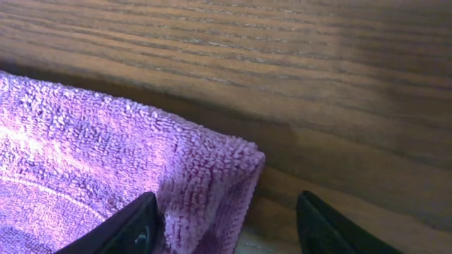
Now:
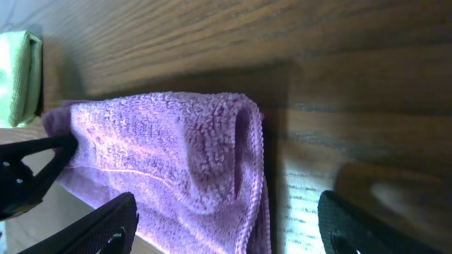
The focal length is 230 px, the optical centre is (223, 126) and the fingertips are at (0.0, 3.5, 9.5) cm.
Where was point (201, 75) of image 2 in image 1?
[182, 100]
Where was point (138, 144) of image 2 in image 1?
[70, 154]
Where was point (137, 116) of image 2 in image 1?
[88, 119]
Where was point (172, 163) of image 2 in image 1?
[118, 190]
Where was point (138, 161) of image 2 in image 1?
[49, 172]
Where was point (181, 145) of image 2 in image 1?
[152, 175]
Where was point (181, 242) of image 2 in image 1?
out of view
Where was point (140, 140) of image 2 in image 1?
[80, 150]
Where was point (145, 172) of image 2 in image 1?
[60, 191]
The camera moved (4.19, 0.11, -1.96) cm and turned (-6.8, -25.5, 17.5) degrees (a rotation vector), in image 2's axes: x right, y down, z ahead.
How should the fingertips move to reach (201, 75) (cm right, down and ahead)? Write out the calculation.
Match in image 1: (182, 100)
Lens distortion: small
Corrected for the turn = (182, 100) rotated by (6.8, 25.5, -17.5) degrees = (274, 69)
Parallax in x = 274 - 201 = 73 px
Pixels from centre = 274 - 223 = 51 px
Depth = (focal length * move right - pixels from centre * move ahead) / parallax = (230 * 4.19 - 51 * (-1.96)) / 73 = (963.7 - (-99.96)) / 73 = 1063.66 / 73 = 14.6 cm
Right of the camera = (x - centre x) * depth / focal length = (201 - 223) * 14.6 / 230 = -1.4 cm
Down from the camera = (y - centre y) * depth / focal length = (75 - 126) * 14.6 / 230 = -3.2 cm
From the fingertips = (right, down, depth) - fingertips = (-1.4, -3.2, 14.6) - (0.0, 3.5, 9.5) = (-1.4, -6.7, 5.1) cm
Between the fingers? no
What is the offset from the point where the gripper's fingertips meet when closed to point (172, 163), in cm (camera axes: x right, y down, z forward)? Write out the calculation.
Match in image 1: (118, 190)
Lens distortion: small
Corrected for the turn = (118, 190) rotated by (6.8, 25.5, -17.5) degrees = (244, 169)
Parallax in x = 244 - 172 = 72 px
Pixels from centre = 244 - 223 = 21 px
Depth = (focal length * move right - pixels from centre * move ahead) / parallax = (230 * 4.19 - 21 * (-1.96)) / 72 = (963.7 - (-41.16)) / 72 = 1004.86 / 72 = 14.0 cm
Right of the camera = (x - centre x) * depth / focal length = (172 - 223) * 14.0 / 230 = -3.1 cm
Down from the camera = (y - centre y) * depth / focal length = (163 - 126) * 14.0 / 230 = 2.3 cm
From the fingertips = (right, down, depth) - fingertips = (-3.1, 2.3, 14.0) - (0.0, 3.5, 9.5) = (-3.1, -1.2, 4.5) cm
Between the fingers? no
